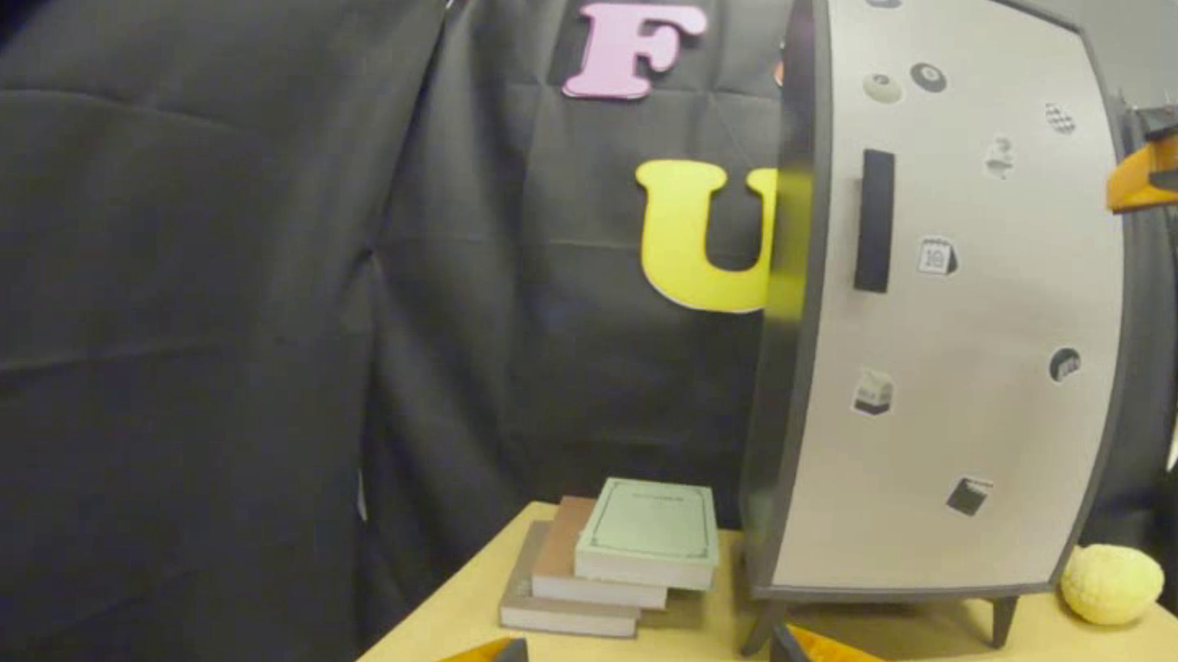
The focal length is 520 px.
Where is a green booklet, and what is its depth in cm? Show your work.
Pixel: (649, 536)
Edge pixels: (586, 527), (717, 540)
Size in pixels = √((717 − 586)² + (540 − 527)²) = 132 px
Actual size ≈ 17.9 cm
Distance = focal length × actual size / size in pixels = 520 × 17.9 / 132 = 70.5 cm
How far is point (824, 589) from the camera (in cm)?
51.9
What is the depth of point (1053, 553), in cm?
47.2
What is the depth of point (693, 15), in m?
0.906
